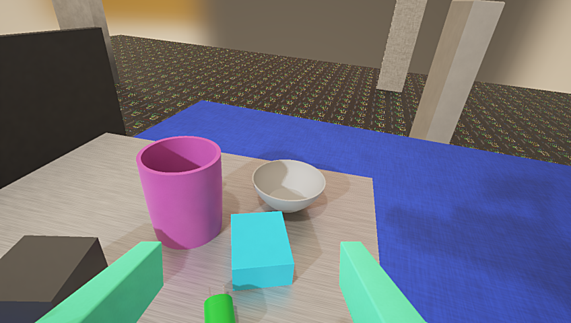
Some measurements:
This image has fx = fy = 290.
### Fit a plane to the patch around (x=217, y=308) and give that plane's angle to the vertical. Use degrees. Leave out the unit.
86

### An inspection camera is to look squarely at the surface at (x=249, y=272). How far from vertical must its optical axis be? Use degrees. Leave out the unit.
90

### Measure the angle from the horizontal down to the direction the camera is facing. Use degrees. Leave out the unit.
30

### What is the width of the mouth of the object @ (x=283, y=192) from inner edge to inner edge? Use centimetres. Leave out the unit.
9

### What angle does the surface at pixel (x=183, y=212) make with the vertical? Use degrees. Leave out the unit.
1

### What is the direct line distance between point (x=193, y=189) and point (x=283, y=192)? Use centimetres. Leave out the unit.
15

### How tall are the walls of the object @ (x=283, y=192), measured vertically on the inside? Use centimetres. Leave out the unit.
3

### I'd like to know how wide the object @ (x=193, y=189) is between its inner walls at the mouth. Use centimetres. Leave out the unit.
7

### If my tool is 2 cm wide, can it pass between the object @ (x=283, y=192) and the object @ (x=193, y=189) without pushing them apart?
Yes.

